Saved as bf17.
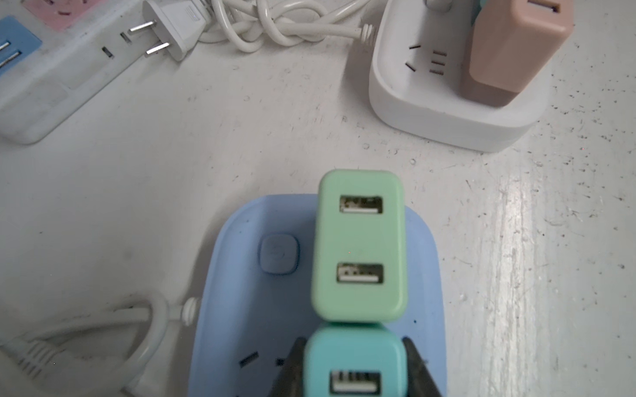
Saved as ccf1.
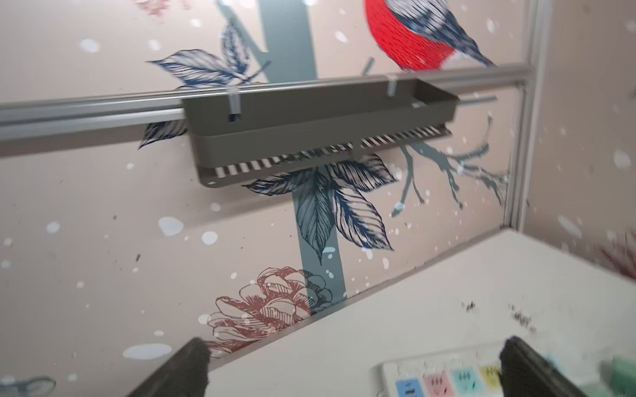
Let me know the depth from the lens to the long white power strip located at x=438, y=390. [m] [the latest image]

About 0.41m.

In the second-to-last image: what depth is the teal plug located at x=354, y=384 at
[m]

About 0.07m.

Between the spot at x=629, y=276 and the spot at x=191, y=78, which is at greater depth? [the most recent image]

The spot at x=629, y=276.

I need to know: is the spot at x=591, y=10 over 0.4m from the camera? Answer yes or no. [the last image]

Yes.

